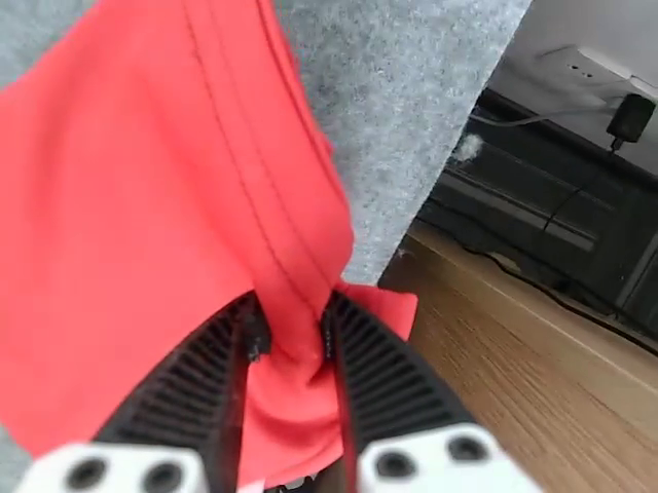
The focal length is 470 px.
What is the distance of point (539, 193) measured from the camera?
0.87 m

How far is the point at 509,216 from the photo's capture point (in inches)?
34.43

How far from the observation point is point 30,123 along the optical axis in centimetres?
12.6

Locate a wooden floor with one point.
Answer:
(535, 390)

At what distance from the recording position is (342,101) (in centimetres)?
15.3

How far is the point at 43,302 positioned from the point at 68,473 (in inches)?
3.82

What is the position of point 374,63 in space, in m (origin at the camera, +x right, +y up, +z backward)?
(0.017, 0.058, -0.154)

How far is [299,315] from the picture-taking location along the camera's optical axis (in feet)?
0.42

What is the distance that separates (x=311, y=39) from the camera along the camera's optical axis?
14.7 centimetres

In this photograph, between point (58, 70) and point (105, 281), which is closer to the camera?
point (58, 70)

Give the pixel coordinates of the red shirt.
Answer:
(135,205)

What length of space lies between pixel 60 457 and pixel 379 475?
0.166 feet

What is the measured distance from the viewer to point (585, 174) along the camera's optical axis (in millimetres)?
859

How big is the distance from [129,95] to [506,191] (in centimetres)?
83.3

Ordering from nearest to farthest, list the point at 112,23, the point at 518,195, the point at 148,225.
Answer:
the point at 112,23
the point at 148,225
the point at 518,195

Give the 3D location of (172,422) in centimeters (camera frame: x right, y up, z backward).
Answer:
(-2.6, -3.2, -8.2)

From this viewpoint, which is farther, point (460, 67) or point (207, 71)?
point (460, 67)

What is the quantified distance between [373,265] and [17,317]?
0.12 metres

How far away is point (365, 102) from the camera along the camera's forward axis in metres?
0.16
